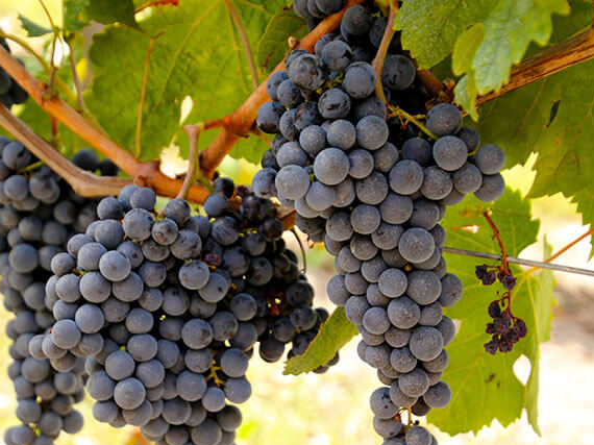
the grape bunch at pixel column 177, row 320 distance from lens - 0.433 m
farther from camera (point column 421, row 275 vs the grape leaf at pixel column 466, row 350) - the grape leaf at pixel column 466, row 350
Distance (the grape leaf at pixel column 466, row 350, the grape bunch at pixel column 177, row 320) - 0.171 m
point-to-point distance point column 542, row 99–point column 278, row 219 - 0.133 m
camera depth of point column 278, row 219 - 0.453 m
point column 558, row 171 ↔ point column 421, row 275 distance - 0.118 m
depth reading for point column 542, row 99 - 0.440 m
